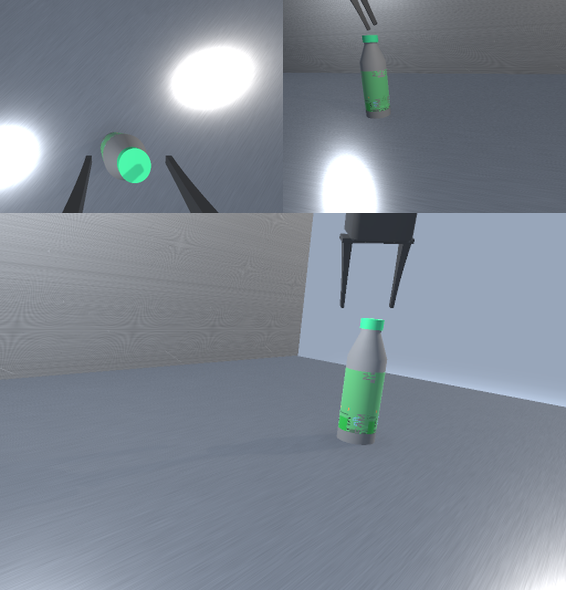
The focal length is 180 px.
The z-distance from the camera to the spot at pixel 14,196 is 0.270 meters.
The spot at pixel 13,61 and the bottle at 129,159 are 0.290 meters apart.
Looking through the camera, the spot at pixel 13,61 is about 0.290 meters away.
